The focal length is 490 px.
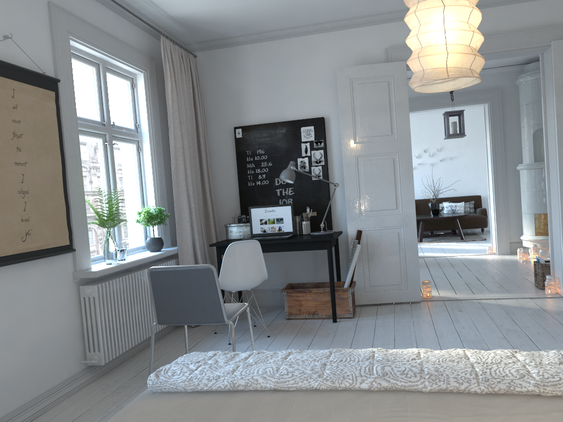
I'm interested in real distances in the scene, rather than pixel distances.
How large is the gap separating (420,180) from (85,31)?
365 inches

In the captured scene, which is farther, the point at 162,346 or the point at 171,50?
the point at 171,50

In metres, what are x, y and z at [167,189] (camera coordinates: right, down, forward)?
(-1.10, -0.29, 4.70)

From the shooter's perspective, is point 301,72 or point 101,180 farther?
point 301,72

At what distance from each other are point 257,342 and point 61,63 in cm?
248

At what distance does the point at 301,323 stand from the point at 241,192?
1558 mm

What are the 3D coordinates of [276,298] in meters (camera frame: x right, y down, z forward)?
(-0.06, 0.83, 5.15)

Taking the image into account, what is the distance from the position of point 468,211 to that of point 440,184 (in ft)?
3.12

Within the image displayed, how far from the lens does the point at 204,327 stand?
14.7 ft

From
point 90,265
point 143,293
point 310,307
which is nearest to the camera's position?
point 90,265

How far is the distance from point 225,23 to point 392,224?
250 centimetres

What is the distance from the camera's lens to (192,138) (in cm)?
475

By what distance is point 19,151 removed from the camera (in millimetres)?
2797

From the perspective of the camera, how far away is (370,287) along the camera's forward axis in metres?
4.80

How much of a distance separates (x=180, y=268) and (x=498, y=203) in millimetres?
6054

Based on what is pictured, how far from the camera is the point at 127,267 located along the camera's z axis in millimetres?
3567

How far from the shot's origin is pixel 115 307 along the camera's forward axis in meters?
3.47

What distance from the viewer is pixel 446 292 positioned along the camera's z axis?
5.18 metres

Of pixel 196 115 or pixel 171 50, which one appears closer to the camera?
pixel 171 50

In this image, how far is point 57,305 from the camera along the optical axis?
308cm

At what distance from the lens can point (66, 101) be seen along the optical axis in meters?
3.27

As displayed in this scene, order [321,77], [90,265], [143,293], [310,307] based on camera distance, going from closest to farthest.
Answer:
[90,265] → [143,293] → [310,307] → [321,77]

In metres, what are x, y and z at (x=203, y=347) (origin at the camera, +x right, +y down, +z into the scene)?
(-0.62, 1.01, 3.87)
